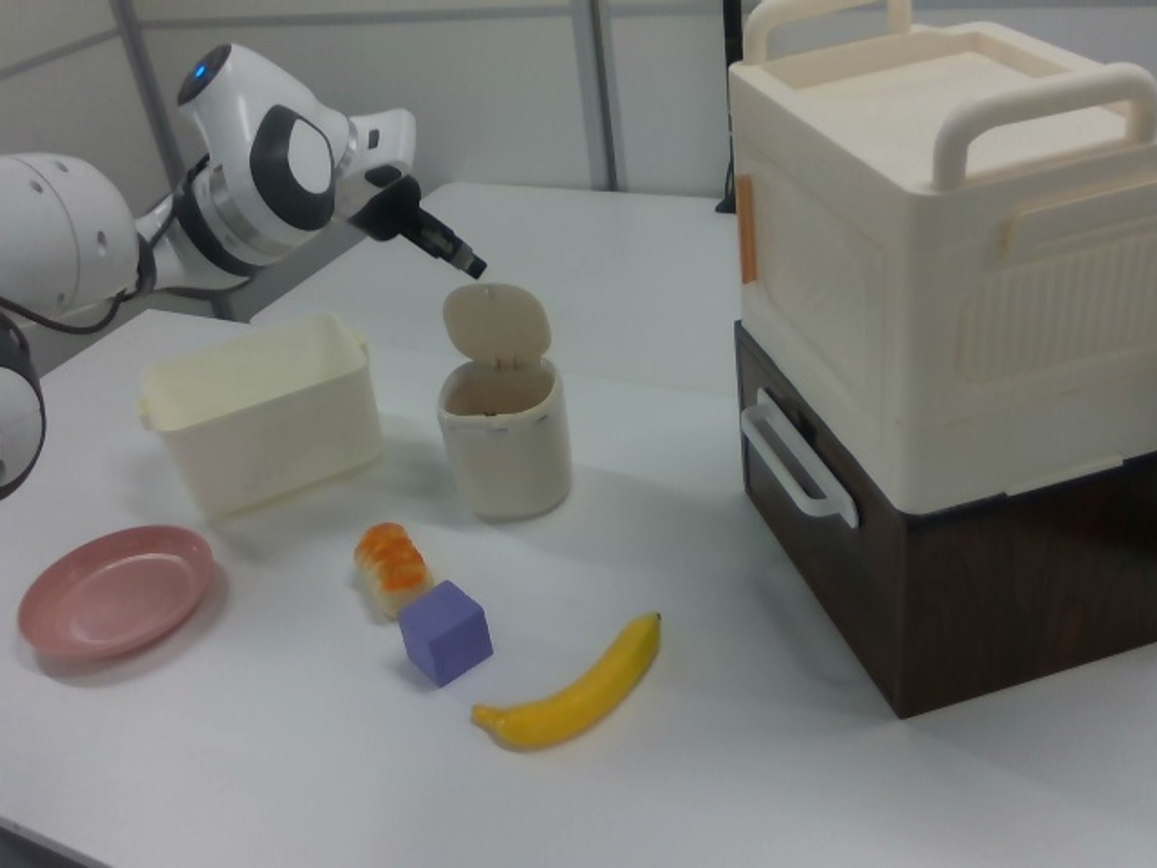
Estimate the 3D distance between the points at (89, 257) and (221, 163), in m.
0.229
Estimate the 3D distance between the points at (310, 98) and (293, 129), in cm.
7.2
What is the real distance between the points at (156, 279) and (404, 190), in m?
0.261
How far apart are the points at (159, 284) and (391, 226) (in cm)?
24.0
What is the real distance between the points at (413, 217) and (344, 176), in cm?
9.3
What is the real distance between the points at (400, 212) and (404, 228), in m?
0.018
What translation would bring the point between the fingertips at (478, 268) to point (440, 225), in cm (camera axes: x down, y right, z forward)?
-3.3, -3.2, -7.4
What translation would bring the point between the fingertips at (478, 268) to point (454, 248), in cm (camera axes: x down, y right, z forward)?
-0.5, -1.4, -10.0
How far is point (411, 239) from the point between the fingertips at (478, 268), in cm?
10.6
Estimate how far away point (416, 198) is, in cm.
108.5
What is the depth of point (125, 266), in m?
0.757
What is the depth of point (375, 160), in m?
1.004
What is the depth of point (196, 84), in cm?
93.4
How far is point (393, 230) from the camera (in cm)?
108.3
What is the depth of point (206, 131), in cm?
92.7
